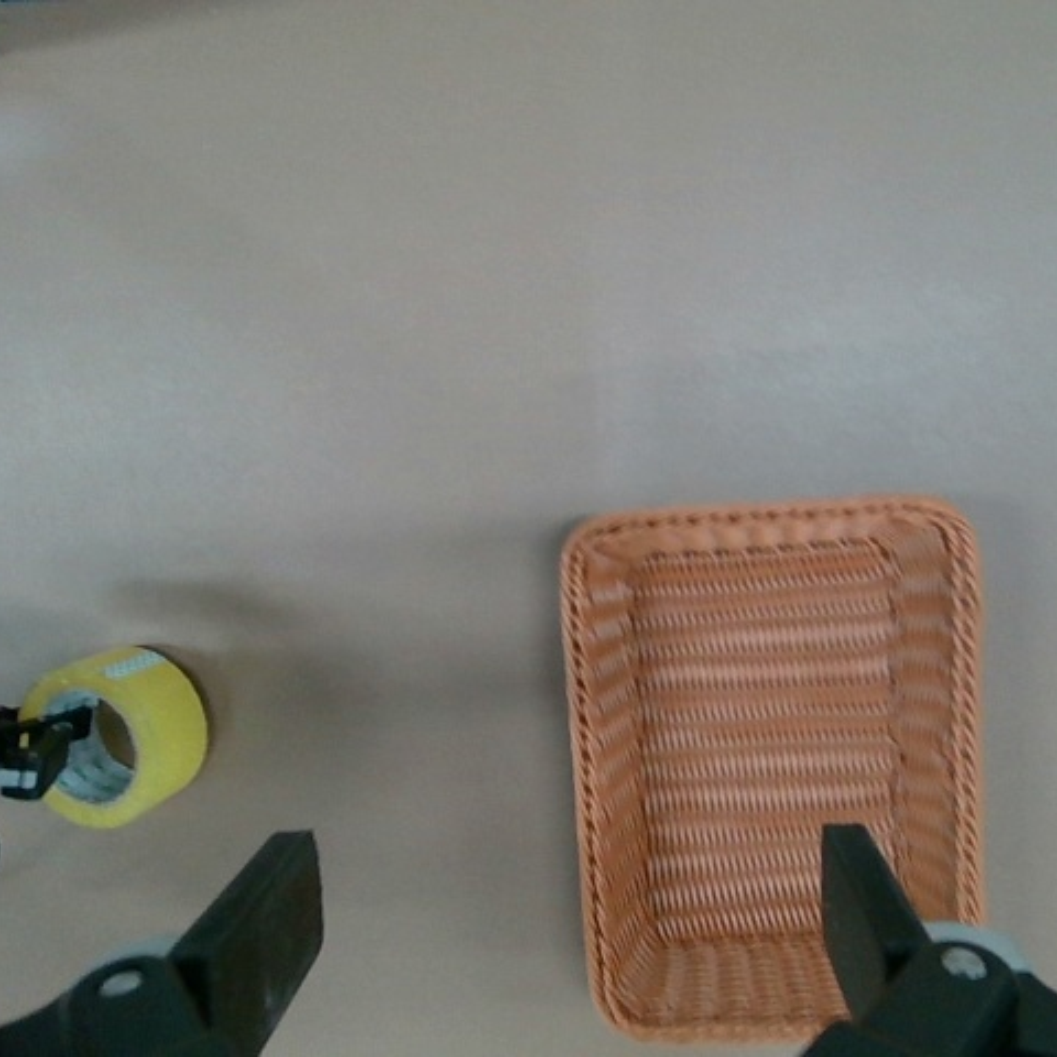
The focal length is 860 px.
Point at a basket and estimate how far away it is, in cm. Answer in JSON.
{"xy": [771, 661], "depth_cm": 56.5}
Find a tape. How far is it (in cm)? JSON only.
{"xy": [146, 747], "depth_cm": 53.6}
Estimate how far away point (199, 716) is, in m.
0.586
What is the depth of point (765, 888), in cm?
58.4
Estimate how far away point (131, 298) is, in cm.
57.5
